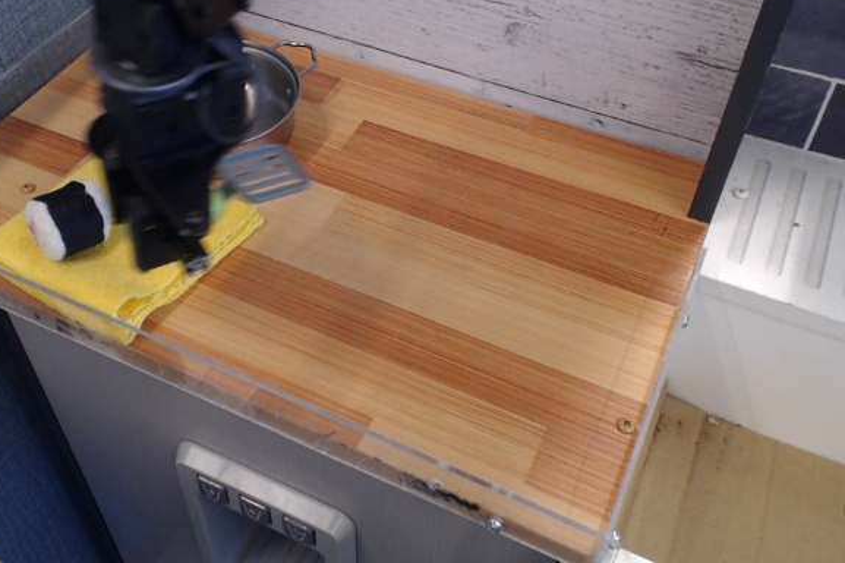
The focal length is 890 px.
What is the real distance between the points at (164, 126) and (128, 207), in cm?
8.5
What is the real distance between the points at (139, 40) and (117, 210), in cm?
12.4
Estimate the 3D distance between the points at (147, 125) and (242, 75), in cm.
3.9
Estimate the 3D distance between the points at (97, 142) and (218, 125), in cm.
6.3
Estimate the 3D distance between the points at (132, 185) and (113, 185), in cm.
0.9
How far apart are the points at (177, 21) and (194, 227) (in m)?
0.075
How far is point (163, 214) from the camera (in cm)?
34.7
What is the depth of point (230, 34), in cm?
33.1
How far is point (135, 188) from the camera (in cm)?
39.5
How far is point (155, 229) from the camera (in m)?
0.352
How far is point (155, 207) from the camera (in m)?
0.347
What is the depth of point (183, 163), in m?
0.345
